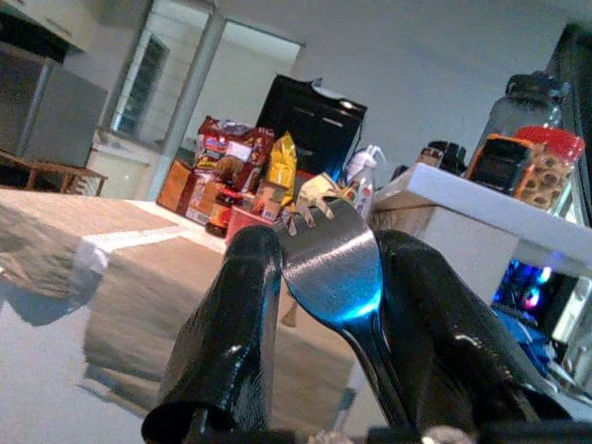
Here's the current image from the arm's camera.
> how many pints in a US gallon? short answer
8 pints
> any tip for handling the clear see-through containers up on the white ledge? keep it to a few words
grip gently, keep upright
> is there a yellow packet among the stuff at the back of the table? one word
Yes
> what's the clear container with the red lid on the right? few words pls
a see-through jar
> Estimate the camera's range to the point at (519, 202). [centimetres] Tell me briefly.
I'd estimate 40.5cm.
